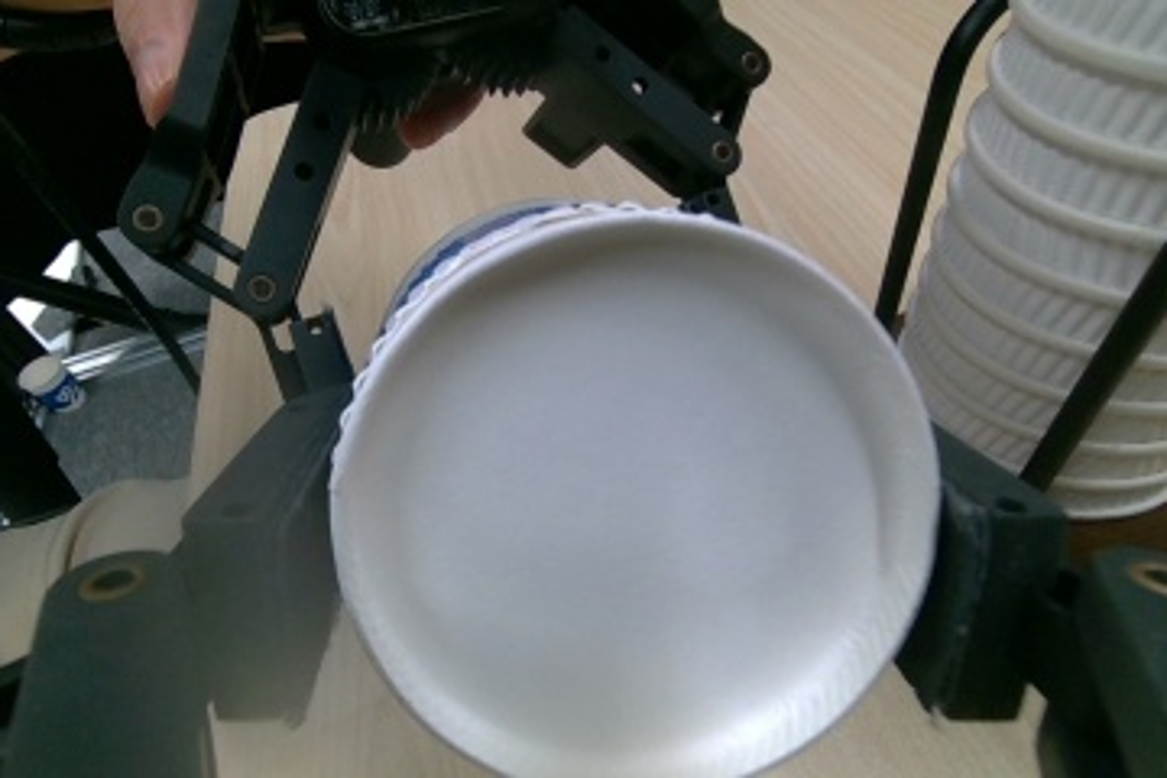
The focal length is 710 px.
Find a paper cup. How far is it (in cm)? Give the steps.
Position in the image: (633, 465)
Endpoints: (332, 489), (938, 489)
Apparent size = 938 − 332 = 606 px
True size ≈ 6.5 cm
Distance from the camera = focal length × true size ÷ apparent size = 710 × 6.5 ÷ 606 = 7.6 cm
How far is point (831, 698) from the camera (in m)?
0.077
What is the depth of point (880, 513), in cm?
7.8
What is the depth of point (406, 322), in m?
0.072
